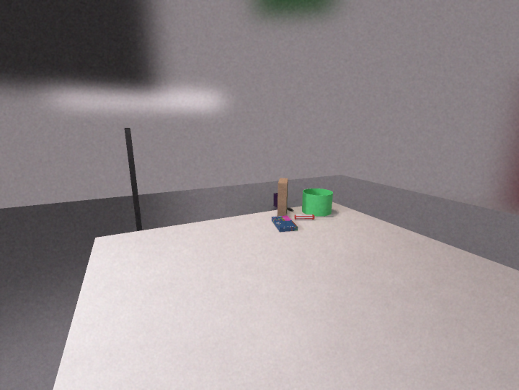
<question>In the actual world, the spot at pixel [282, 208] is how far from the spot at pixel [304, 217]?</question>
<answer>4 inches.</answer>
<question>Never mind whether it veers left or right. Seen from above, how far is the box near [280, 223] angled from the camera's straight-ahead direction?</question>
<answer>11°.</answer>
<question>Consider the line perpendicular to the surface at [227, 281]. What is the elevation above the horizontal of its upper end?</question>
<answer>90°.</answer>
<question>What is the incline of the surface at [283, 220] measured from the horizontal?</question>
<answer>0°.</answer>
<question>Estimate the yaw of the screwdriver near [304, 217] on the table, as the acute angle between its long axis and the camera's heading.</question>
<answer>88°.</answer>
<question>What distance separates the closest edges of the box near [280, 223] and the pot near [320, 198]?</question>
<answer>4 inches.</answer>
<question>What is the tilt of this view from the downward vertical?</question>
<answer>75°.</answer>
